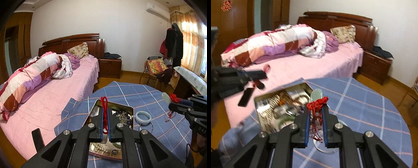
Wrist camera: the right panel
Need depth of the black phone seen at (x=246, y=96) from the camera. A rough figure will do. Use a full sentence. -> The camera sees the black phone seen at (x=246, y=96) at a depth of 12 cm.
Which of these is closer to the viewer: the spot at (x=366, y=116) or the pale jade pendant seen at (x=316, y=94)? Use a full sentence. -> Out of the spot at (x=366, y=116) and the pale jade pendant seen at (x=316, y=94), closest to the camera is the pale jade pendant seen at (x=316, y=94).
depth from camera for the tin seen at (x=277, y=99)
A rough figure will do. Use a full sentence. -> The tin seen at (x=277, y=99) is at a depth of 31 cm.
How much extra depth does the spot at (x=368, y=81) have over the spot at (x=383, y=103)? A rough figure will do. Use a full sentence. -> The additional distance from the camera to the spot at (x=368, y=81), beyond the spot at (x=383, y=103), is 120 cm.
